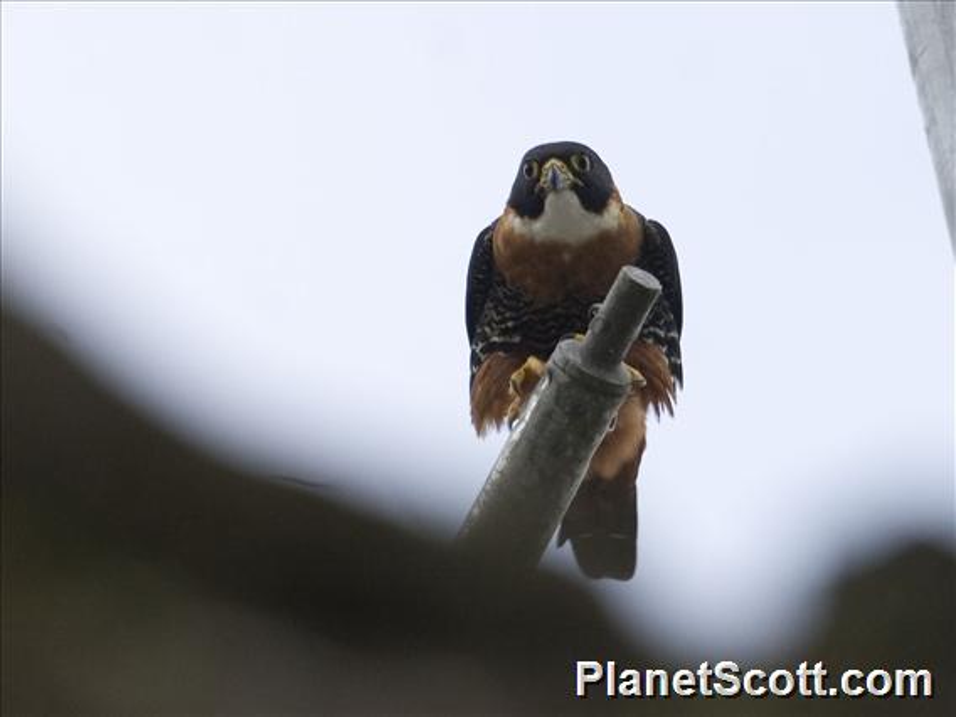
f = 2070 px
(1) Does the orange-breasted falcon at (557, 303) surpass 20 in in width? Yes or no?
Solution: no
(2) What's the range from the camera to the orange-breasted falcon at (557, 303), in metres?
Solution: It's roughly 1.571 m from the lens.
